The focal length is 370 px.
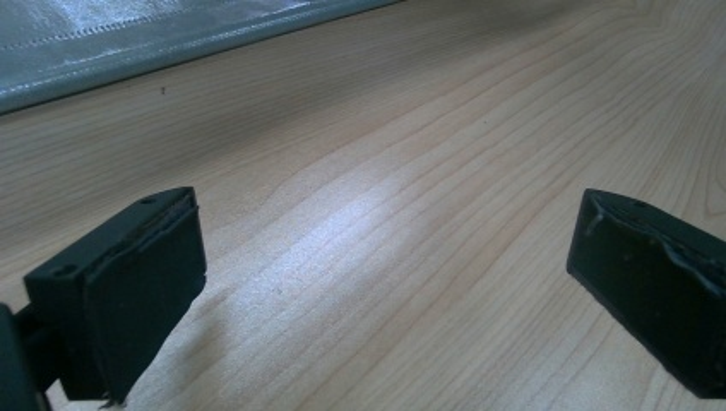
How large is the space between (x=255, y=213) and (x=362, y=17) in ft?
0.461

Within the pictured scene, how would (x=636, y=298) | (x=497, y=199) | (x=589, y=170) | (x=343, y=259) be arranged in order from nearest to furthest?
1. (x=636, y=298)
2. (x=343, y=259)
3. (x=497, y=199)
4. (x=589, y=170)

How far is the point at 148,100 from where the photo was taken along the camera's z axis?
15.0cm

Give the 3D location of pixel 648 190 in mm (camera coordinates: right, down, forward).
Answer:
(149, -8, 192)

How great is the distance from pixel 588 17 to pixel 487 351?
27.9 centimetres

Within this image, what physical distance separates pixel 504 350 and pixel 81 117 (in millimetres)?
177

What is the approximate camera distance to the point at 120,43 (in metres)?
0.159

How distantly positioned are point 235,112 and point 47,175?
6.9 centimetres

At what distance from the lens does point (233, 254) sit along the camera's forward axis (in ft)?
0.412

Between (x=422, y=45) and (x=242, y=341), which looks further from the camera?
(x=422, y=45)

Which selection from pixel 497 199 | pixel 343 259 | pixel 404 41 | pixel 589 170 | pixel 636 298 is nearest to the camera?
pixel 636 298

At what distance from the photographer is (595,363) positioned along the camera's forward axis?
0.135 m

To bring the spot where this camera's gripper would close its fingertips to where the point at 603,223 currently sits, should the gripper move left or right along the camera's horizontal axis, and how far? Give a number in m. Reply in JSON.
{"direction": "right", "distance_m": 0.037}

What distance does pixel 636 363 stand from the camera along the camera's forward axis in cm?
13.9

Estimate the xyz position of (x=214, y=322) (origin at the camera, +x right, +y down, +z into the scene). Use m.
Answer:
(-0.045, 0.036, 0.113)

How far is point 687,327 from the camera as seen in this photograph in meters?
0.059

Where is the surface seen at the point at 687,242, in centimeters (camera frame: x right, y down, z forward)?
(5.3, 0.6, 6.0)

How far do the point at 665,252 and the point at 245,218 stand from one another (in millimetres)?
117

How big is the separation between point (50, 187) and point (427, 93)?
0.162m

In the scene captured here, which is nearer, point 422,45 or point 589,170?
point 589,170

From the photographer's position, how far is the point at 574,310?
0.474 ft

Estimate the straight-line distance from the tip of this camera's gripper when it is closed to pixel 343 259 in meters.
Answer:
0.029

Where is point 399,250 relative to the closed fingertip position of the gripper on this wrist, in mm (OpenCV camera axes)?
(4, 10, 27)

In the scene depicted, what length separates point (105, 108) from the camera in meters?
0.144

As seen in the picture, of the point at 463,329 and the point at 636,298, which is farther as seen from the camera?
the point at 463,329

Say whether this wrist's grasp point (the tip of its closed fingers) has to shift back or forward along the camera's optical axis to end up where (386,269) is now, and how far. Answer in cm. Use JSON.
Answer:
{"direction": "forward", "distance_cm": 2.2}

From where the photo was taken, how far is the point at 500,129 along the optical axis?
0.190m
